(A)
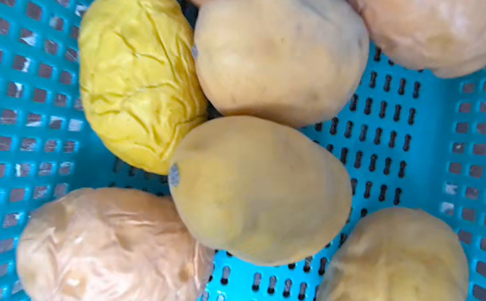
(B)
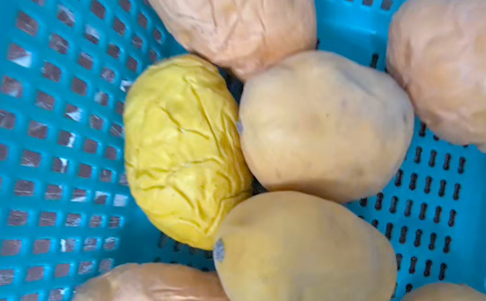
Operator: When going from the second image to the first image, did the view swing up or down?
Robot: Down.
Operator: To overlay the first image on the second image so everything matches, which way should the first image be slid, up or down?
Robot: Down.
